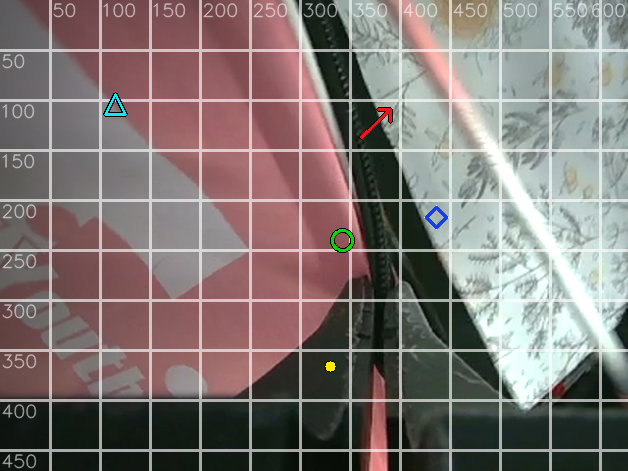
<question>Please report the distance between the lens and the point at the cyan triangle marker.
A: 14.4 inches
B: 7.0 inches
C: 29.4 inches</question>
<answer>B</answer>
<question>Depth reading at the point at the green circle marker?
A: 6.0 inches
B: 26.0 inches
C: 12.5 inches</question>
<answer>A</answer>
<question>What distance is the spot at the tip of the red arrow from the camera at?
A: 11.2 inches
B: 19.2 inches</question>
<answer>A</answer>
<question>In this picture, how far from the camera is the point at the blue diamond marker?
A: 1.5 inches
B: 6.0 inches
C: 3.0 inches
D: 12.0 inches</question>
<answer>D</answer>
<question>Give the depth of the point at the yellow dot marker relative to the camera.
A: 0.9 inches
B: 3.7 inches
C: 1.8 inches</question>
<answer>B</answer>
